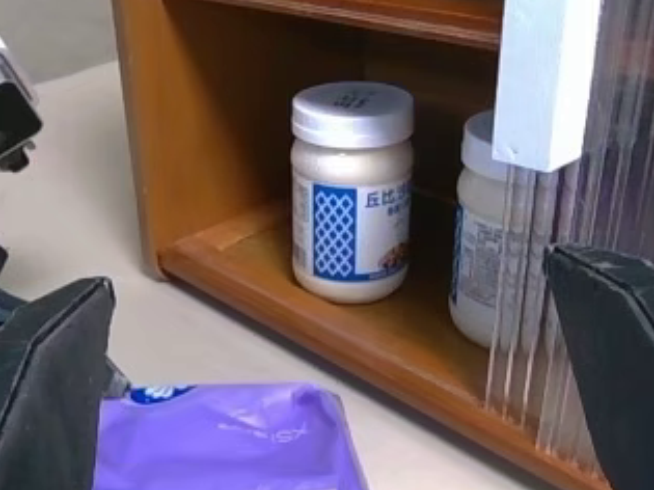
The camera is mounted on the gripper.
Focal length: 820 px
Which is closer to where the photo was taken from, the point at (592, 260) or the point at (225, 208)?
The point at (592, 260)

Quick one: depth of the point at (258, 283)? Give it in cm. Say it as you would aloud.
Forty centimetres

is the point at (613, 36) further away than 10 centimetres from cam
Yep

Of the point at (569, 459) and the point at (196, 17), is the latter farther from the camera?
Yep

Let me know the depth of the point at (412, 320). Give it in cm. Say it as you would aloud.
Thirty-eight centimetres

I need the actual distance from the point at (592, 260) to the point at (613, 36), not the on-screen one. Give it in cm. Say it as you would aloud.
Sixteen centimetres

